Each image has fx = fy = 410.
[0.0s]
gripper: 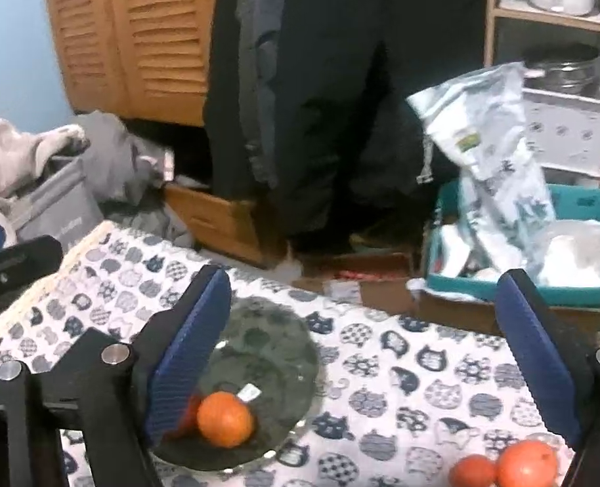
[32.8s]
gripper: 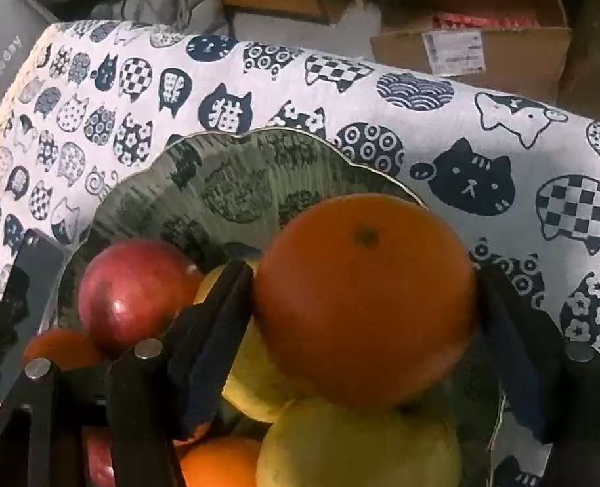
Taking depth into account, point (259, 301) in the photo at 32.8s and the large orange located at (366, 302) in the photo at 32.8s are 1.2 in apart.
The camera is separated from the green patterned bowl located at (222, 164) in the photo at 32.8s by 9.3 in.
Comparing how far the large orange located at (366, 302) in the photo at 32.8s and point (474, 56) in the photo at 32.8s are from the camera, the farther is point (474, 56) in the photo at 32.8s.
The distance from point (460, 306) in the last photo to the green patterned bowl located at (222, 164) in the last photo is 6.9 in.
